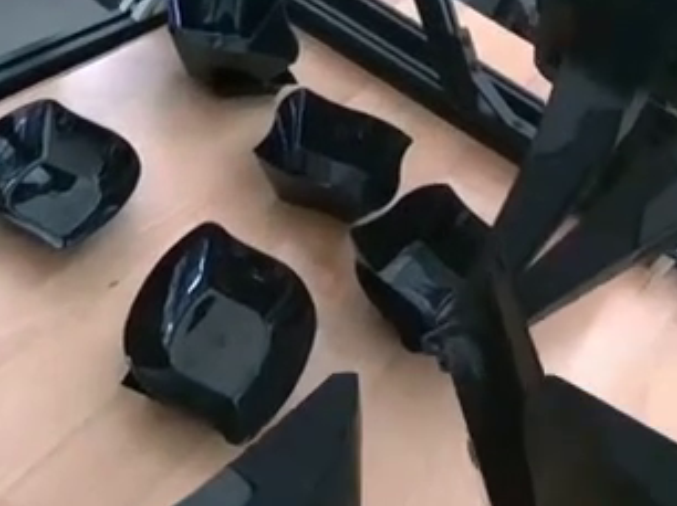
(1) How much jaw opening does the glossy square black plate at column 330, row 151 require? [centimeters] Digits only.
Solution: 10.4
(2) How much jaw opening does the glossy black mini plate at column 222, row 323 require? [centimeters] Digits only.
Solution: 9.7
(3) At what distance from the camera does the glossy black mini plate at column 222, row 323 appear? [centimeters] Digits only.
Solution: 39.9
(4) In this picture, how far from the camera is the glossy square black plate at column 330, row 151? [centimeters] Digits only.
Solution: 54.9
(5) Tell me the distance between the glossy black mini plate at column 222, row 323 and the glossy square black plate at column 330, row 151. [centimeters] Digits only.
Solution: 20.2
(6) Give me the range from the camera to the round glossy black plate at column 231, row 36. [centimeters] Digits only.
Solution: 58.7
